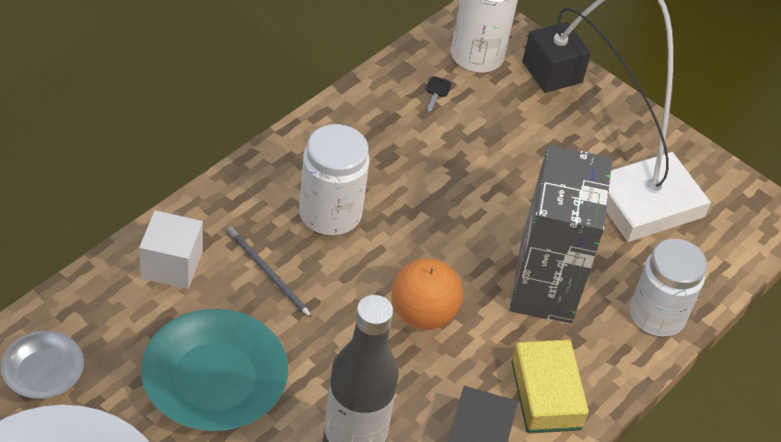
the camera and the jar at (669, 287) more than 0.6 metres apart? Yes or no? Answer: yes
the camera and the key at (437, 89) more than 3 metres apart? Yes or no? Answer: no
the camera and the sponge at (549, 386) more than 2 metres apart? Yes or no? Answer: no
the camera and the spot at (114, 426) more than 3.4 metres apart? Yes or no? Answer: no
